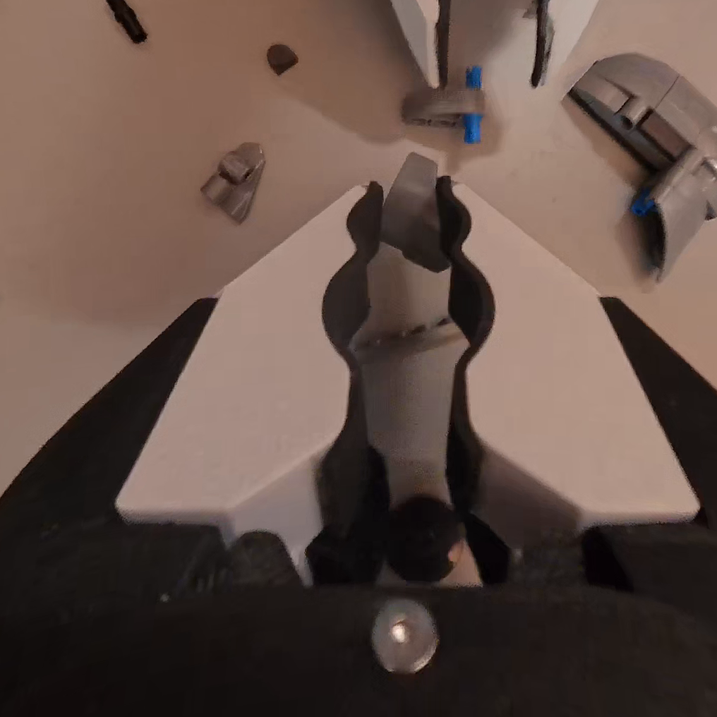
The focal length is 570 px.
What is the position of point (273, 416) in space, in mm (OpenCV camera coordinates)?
(-11, 6, 78)

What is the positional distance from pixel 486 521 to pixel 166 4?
17.3 centimetres

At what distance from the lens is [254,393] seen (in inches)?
3.20

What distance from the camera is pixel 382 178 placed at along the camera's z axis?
0.566ft

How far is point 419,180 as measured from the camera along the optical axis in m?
0.141

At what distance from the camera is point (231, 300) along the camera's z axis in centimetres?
9.6

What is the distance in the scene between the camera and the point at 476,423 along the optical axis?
75 millimetres

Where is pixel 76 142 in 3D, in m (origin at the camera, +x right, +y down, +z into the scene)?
(-0.083, -0.065, 0.166)

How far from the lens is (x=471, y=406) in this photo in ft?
0.254

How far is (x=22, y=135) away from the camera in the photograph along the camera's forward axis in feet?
0.540

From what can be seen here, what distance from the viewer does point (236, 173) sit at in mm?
162

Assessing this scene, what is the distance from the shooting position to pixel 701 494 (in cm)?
6.7

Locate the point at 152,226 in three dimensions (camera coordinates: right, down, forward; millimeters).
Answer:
(-61, -41, 170)

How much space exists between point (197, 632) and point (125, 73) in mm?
164

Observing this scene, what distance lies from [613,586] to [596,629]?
0.043 ft
